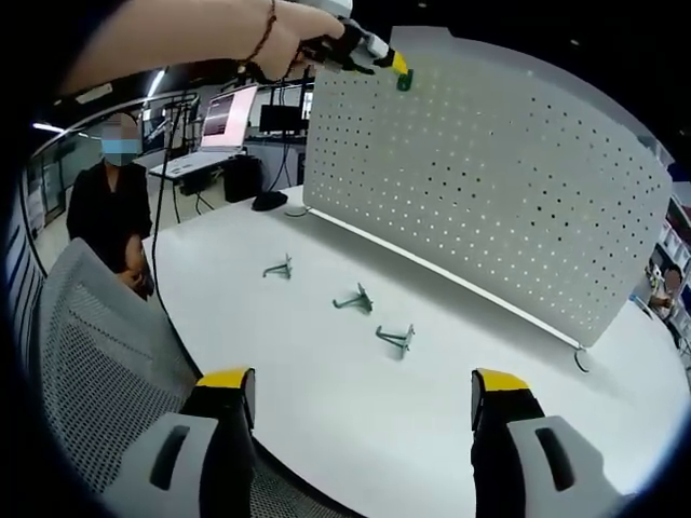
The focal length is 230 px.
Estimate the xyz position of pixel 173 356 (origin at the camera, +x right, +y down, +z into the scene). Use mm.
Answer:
(-218, 108, 186)

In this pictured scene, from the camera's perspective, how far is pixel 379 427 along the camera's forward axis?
0.169 metres

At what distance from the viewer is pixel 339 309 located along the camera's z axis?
0.291m

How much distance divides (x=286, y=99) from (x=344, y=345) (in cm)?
522.3

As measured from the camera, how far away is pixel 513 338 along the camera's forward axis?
276 millimetres

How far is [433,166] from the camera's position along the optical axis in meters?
0.324

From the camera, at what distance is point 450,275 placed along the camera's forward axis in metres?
0.386

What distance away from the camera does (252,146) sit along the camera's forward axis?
85.33 inches

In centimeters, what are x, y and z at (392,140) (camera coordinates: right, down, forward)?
(5.8, -21.1, 34.5)

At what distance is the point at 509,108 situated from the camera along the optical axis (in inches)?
8.32

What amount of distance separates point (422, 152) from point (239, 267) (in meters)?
0.346

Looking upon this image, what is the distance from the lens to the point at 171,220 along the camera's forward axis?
1796 mm

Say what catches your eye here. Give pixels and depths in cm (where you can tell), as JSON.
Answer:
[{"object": "seated person", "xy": [108, 205]}, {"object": "green hook", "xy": [405, 80], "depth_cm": 27.8}, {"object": "white table", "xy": [356, 420], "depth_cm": 17.4}]

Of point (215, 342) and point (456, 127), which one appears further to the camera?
point (456, 127)

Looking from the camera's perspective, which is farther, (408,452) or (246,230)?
(246,230)

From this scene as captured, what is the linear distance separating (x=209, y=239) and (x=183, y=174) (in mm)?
254

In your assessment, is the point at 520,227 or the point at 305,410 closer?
the point at 305,410

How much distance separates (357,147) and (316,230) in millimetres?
186
